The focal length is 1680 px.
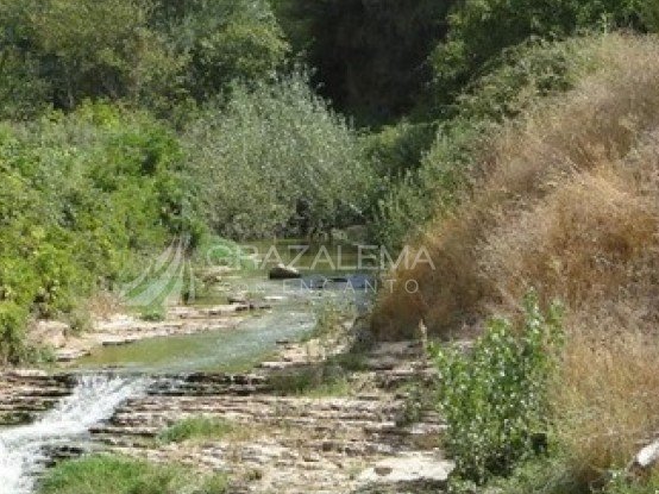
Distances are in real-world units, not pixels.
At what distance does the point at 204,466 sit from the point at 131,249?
34.5 ft

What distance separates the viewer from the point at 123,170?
2510cm

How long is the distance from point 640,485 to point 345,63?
29896 millimetres

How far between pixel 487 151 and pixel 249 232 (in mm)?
10338

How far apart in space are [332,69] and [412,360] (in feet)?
80.9

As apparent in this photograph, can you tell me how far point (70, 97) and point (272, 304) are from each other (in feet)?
41.5

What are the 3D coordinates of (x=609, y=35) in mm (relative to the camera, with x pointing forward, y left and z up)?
(20843, -3438, 2600)

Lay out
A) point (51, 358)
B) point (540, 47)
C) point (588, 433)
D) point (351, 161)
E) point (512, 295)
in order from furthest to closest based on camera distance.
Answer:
point (351, 161) > point (540, 47) > point (51, 358) > point (512, 295) > point (588, 433)

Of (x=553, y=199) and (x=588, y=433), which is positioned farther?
(x=553, y=199)

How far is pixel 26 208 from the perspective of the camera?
20.2 meters

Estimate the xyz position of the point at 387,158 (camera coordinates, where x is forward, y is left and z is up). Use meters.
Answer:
(27.75, -0.95, 1.45)

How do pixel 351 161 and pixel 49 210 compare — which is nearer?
pixel 49 210

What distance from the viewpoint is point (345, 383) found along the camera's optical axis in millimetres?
15490

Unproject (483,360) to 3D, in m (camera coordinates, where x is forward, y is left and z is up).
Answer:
(12.03, -1.10, -0.81)

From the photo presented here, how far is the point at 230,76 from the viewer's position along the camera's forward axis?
35939mm

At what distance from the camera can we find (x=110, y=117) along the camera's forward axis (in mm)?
28833

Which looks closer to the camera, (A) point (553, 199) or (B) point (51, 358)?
(A) point (553, 199)

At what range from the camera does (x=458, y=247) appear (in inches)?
663

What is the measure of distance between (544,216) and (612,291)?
136cm

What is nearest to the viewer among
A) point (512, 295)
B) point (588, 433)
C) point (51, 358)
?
point (588, 433)

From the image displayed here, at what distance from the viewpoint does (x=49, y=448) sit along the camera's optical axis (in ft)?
48.0

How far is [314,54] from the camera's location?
3985cm

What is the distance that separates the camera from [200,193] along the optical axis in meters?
27.9
